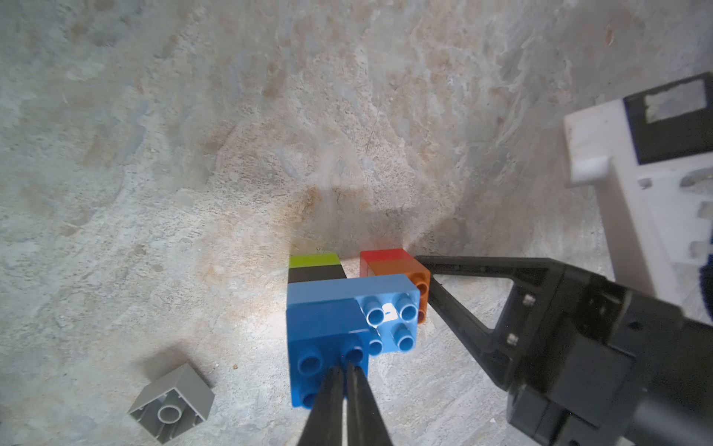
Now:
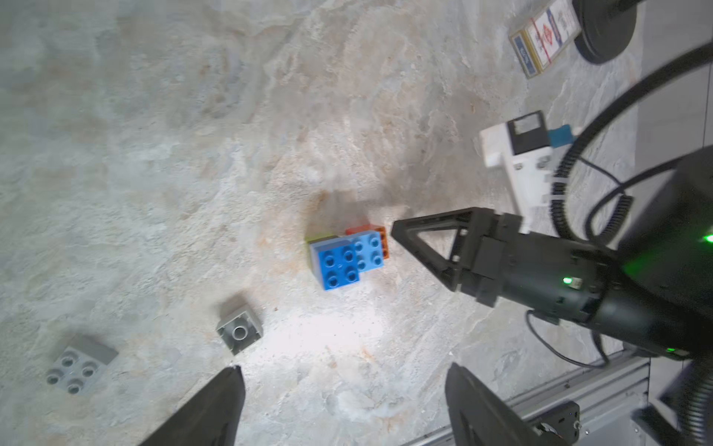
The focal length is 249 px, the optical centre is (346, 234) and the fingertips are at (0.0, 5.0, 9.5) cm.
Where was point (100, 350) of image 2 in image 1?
out of view
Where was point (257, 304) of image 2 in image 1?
[205, 361]
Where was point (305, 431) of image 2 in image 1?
out of view
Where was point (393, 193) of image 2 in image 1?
[435, 195]
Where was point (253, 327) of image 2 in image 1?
[189, 408]
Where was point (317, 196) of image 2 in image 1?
[301, 198]
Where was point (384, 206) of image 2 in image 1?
[419, 217]
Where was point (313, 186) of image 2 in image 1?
[295, 180]
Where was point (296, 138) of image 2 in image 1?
[263, 91]
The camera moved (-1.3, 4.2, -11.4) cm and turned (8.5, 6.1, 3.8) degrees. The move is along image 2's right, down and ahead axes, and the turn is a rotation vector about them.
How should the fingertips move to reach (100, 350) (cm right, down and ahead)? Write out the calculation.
In image 1: out of view, so can't triangulate
Depth by eye ~ 21.4 cm
Right of the camera ~ -21.2 cm
Down from the camera ~ 9.3 cm
From the fingertips = (right, down, depth) - fingertips = (-21.2, 9.3, 21.4) - (0.0, 5.0, 9.5) = (-21.2, 4.3, 11.9) cm
Is that point where the fingertips would close? no
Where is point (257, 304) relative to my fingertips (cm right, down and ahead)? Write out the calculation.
In image 1: (205, 361)
Lens distortion: small
With the camera's turn undone = (205, 361) rotated by (-8.5, -6.1, -3.8) degrees = (162, 436)
Shift in y = 436 - 304 = 132 px
Pixels from centre = 436 - 234 = 202 px
Depth = (focal length * move down - pixels from centre * move ahead) / shift = (249 * 4.2 - 202 * (-11.4)) / 132 = (1045.8 - (-2302.8)) / 132 = 3348.6 / 132 = 25.4 cm
Right of the camera ~ -9.0 cm
Down from the camera ~ 6.7 cm
From the fingertips = (right, down, depth) - fingertips = (-9.0, 6.7, 25.4) - (0.0, 5.0, 9.5) = (-9.0, 1.7, 15.9) cm
Is that point where the fingertips would close? no
